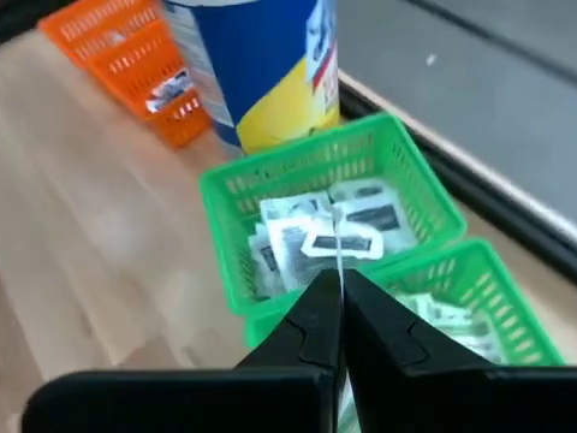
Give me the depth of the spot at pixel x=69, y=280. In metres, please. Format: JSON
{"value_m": 0.319}
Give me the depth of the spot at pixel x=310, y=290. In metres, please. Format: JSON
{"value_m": 0.089}
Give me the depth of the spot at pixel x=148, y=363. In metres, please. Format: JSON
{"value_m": 0.275}
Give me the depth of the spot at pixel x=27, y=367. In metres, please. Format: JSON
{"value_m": 0.287}
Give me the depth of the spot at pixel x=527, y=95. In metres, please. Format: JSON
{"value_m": 1.438}
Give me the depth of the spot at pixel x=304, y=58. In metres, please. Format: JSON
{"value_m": 0.238}
